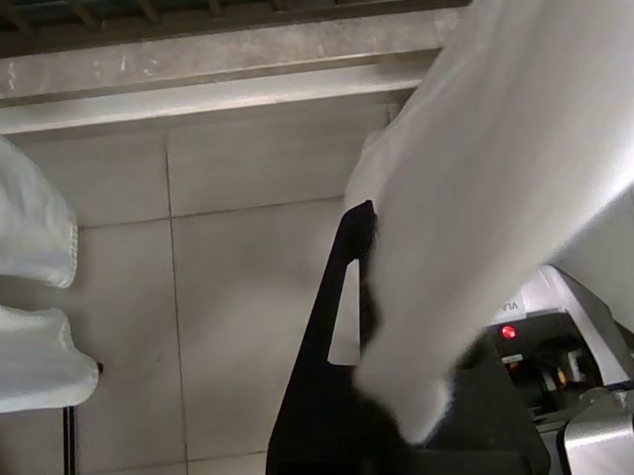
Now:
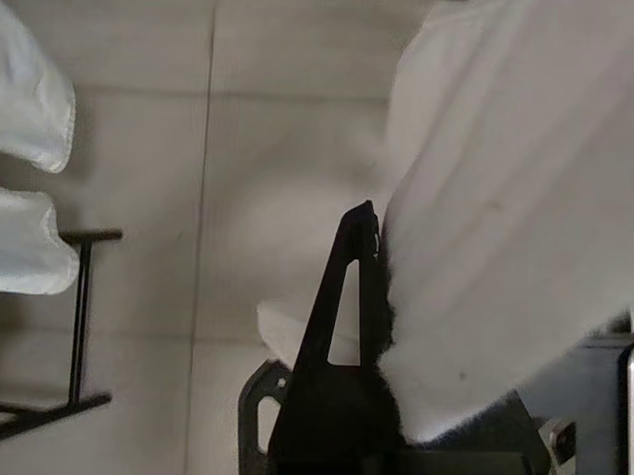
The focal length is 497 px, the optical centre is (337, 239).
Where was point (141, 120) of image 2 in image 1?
[108, 253]
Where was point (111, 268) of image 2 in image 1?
[95, 403]
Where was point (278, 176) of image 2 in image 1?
[247, 284]
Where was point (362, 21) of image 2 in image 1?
[301, 130]
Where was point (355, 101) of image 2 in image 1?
[307, 202]
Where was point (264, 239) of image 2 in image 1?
[242, 347]
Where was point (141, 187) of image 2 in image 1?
[115, 317]
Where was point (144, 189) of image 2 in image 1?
[119, 318]
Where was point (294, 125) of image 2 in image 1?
[255, 233]
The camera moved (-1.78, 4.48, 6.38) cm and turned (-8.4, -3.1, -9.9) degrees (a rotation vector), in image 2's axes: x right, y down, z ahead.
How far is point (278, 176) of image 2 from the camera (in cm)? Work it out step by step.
Match in image 1: (247, 284)
Lens distortion: small
Without the rotation = (247, 284) rotated by (8.4, 3.1, 9.9) degrees = (274, 198)
Disparity in y = 198 - 176 = 22 px
Pixels from centre = 198 - 239 = -41 px
Depth = (focal length * move down - pixels from centre * move ahead) / disparity = (497 * 4.48 - (-41) * 6.38) / 22 = (2226.56 - (-261.58)) / 22 = 2488.14 / 22 = 113.1 cm
